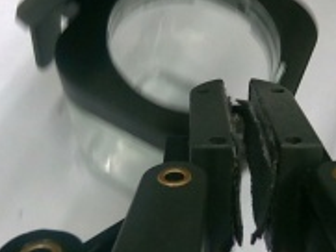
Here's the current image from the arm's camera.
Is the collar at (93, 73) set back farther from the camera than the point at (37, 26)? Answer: No.
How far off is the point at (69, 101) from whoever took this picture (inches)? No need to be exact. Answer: 5 in.
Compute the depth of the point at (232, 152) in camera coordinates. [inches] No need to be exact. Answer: 3 in.
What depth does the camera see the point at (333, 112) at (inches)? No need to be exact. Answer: 9 in.
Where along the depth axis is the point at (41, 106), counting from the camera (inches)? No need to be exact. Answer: 8 in.
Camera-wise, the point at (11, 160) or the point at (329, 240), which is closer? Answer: The point at (329, 240).
